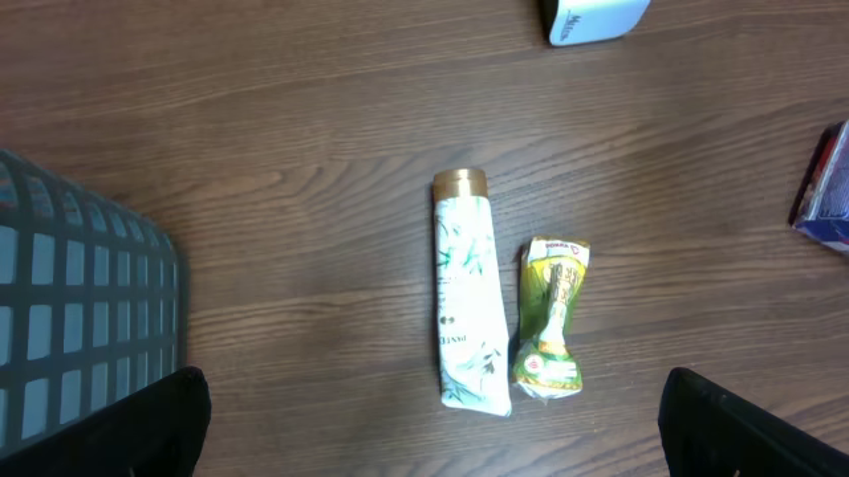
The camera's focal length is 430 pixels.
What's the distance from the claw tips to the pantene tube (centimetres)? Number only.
26.9
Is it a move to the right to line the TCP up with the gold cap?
Yes
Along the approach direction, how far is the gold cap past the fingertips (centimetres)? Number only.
28.8
